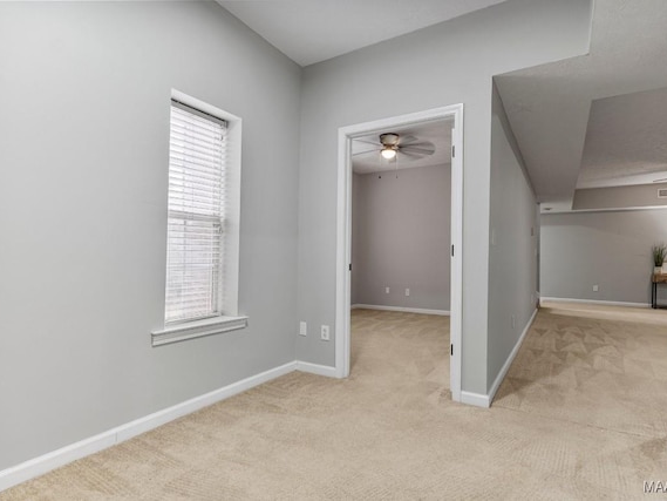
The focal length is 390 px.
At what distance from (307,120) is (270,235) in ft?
3.53

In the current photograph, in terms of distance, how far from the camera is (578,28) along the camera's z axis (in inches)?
89.6

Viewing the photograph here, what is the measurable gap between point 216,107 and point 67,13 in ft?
2.96

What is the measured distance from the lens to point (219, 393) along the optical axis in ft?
8.53

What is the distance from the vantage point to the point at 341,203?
3099 millimetres

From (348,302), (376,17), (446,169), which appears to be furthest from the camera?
(446,169)

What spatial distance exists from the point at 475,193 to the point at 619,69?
3.89 ft

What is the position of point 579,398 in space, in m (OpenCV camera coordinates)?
(1.74, 1.05, 2.69)

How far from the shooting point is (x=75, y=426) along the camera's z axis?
1.87 metres

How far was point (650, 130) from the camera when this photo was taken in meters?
4.44

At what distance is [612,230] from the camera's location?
8.38m

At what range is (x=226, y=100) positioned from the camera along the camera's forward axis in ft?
8.73

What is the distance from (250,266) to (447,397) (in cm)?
169

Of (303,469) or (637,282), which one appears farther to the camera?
(637,282)

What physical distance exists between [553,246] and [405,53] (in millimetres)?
7946

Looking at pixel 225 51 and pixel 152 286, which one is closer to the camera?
pixel 152 286

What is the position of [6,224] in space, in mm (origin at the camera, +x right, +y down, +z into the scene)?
(-1360, -107, 1645)

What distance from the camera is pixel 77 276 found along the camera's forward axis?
1.88 metres

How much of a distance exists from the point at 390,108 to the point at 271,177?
3.46 feet

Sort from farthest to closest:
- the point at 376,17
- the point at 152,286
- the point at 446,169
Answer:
1. the point at 446,169
2. the point at 376,17
3. the point at 152,286

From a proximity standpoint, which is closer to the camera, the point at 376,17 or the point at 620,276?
the point at 376,17

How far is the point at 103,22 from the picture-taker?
1.96 m

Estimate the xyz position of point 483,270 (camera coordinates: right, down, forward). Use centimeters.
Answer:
(100, 13, 254)
